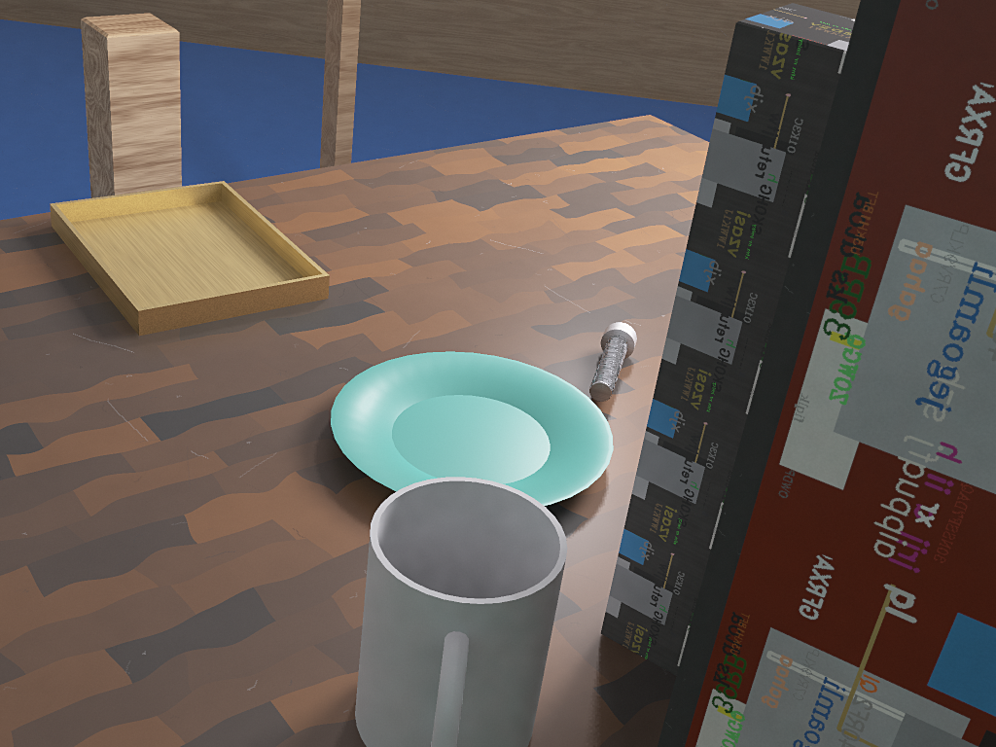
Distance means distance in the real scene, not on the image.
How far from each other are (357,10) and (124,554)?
190.1 centimetres

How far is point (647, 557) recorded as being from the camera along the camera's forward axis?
0.579 m

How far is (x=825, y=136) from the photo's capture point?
0.961 ft

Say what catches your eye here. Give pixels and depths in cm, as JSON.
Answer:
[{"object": "bolt", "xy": [612, 359], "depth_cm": 82.6}]

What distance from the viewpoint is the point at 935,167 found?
0.282 meters

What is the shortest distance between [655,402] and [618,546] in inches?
6.44

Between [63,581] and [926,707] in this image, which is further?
[63,581]

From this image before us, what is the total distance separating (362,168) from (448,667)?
740mm

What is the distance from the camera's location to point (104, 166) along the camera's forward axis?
186.5 centimetres

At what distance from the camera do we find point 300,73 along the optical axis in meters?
4.059

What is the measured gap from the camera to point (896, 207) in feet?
0.953

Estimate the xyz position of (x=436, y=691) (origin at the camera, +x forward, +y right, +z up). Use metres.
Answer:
(0.494, -0.026, -0.132)

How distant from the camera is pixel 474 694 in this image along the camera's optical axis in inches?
19.49

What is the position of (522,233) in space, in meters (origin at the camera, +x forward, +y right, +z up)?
(1.039, 0.022, 0.122)

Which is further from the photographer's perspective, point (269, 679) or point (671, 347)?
point (269, 679)

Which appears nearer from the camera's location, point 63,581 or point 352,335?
point 63,581

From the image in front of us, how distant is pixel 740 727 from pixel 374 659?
182 millimetres

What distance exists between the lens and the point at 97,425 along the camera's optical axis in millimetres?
721
